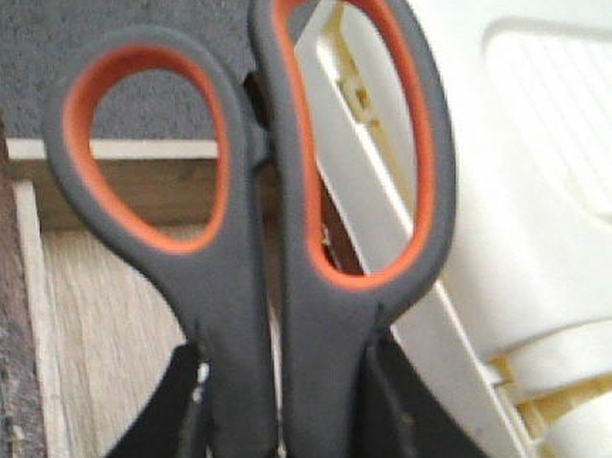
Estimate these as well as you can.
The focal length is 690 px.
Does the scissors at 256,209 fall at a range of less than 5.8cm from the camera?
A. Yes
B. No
B
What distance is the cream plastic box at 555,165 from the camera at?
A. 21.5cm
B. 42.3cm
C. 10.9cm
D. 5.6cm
A
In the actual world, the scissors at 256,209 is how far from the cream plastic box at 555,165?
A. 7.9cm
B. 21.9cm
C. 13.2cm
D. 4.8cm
C
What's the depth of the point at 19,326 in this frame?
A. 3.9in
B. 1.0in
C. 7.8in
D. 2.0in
C
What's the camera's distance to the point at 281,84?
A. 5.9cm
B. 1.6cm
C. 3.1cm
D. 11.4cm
D
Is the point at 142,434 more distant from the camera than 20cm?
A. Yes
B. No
B
